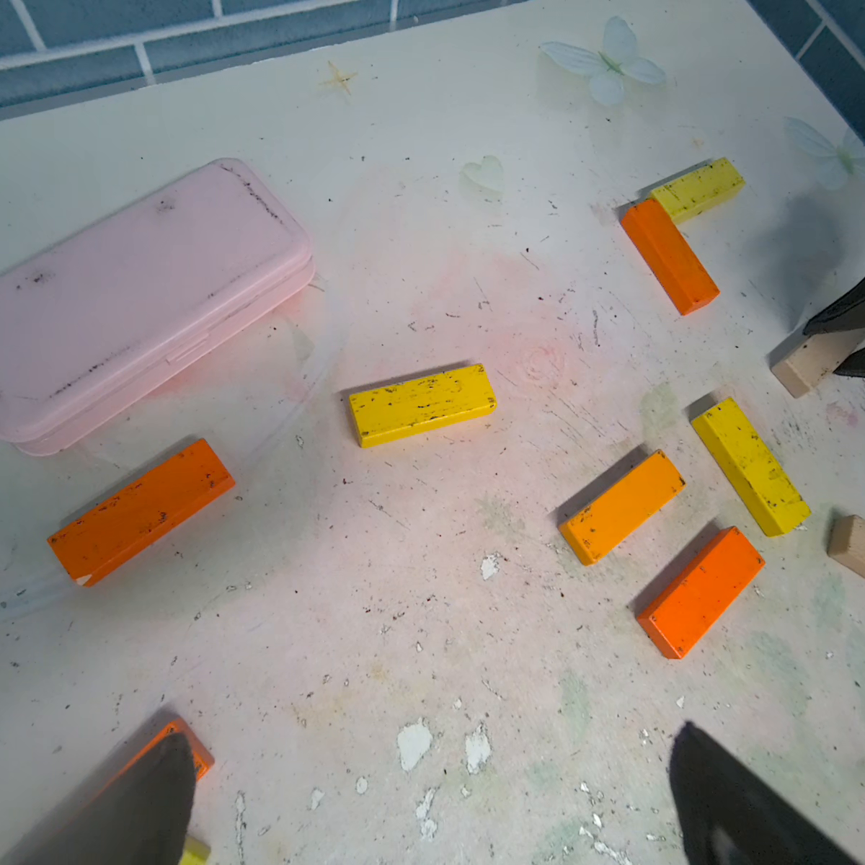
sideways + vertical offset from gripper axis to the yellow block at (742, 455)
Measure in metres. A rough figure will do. 0.21 m to the right, 0.06 m down
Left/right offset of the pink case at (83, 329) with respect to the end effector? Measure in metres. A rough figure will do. 0.19 m to the left
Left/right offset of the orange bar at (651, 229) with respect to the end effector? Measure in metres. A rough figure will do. 0.17 m to the right
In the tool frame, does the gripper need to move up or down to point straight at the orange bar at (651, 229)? Up
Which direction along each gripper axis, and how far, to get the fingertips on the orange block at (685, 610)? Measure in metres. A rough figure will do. 0.15 m to the right, 0.12 m down, 0.16 m forward
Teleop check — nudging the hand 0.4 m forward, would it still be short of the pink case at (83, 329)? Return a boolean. False
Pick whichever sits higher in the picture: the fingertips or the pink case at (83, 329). The pink case at (83, 329)
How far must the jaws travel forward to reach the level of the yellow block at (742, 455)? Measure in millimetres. 230 mm
